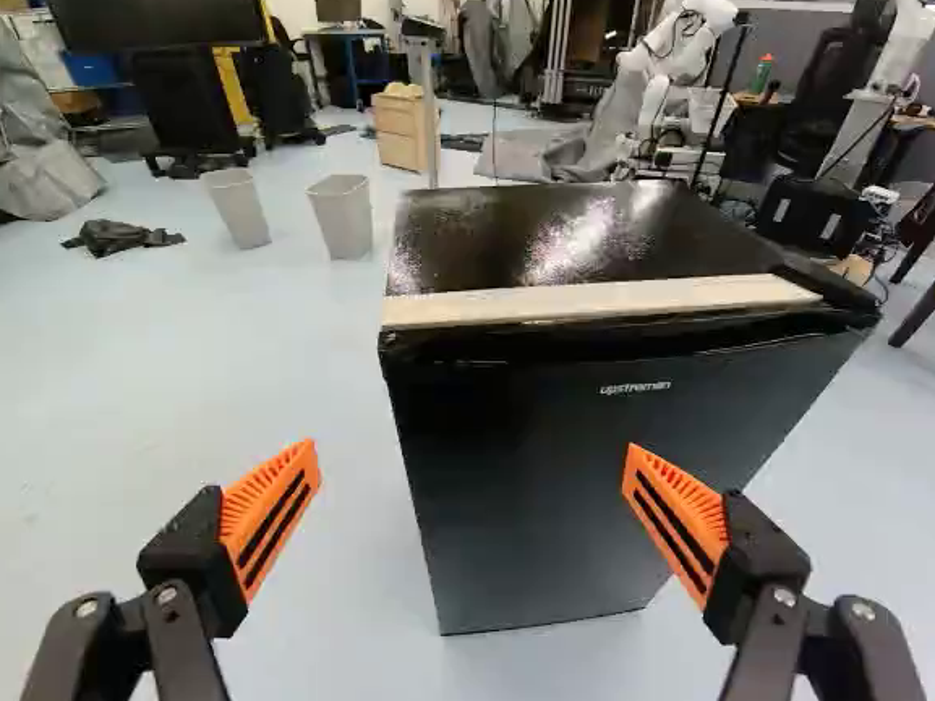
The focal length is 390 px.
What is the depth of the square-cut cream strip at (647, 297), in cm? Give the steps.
Real span ≈ 42.4 cm
Opposite edges: (384, 313), (804, 289)
Apparent span = √((804 - 384)² + (313 - 289)²) = 421 px
Depth = focal length · real span / apparent span = 390 · 42.4 / 421 = 39.3 cm
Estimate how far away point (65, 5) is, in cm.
242.7
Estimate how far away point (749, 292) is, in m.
0.39
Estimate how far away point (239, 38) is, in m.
2.62
